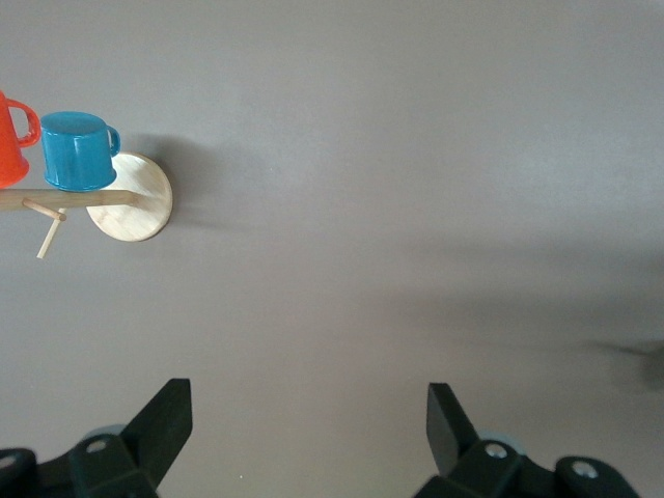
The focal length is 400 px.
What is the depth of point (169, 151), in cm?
58.3
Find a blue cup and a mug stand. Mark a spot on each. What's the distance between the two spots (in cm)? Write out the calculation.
Blue cup: pixel (79, 144), depth ≈ 43.2 cm
Mug stand: pixel (130, 210), depth ≈ 58.5 cm
Difference across the image ≈ 5.9 cm
Depth difference = 58.5 - 43.2 = 15.3 cm
Total distance = √(difference across the image² + depth difference²) = √(5.9² + 15.3²) = 16.4 cm
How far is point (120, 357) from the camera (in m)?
0.638
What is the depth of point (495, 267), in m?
0.588
